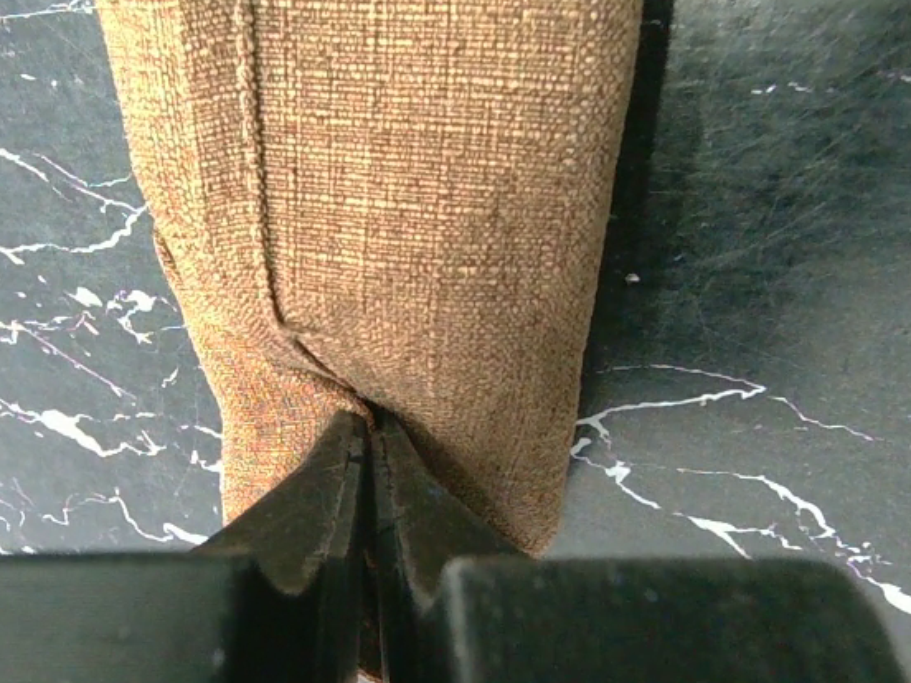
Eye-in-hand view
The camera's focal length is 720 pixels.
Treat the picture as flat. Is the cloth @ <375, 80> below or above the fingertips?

above

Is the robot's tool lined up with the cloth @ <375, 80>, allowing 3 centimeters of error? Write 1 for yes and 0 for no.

0

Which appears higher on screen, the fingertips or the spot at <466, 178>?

the spot at <466, 178>

